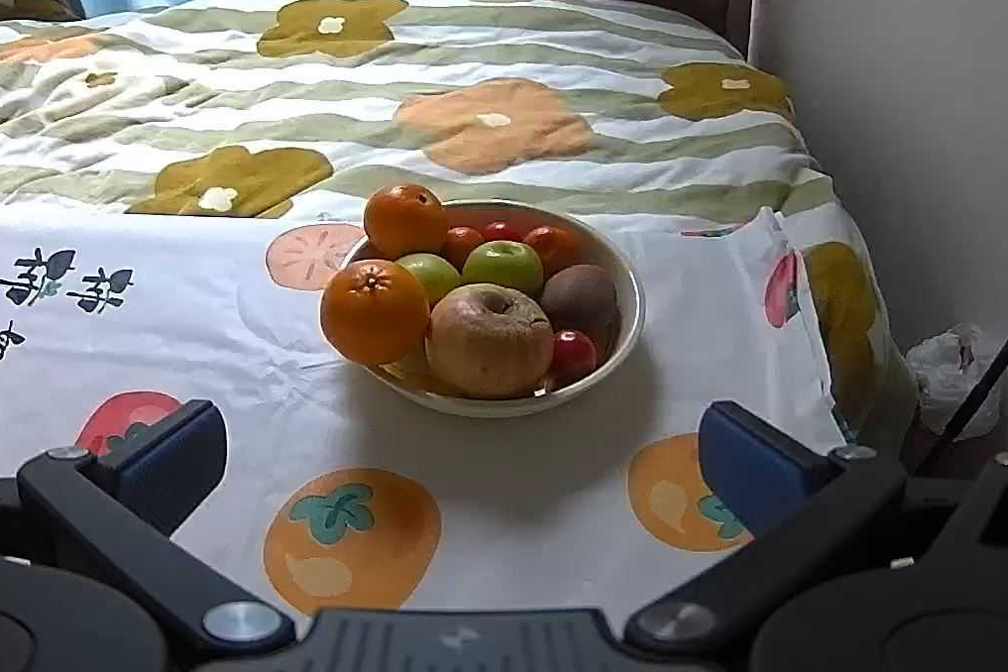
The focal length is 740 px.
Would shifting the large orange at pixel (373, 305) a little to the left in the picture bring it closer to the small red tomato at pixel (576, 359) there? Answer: No.
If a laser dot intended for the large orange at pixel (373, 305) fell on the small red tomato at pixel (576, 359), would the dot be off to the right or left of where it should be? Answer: Right.
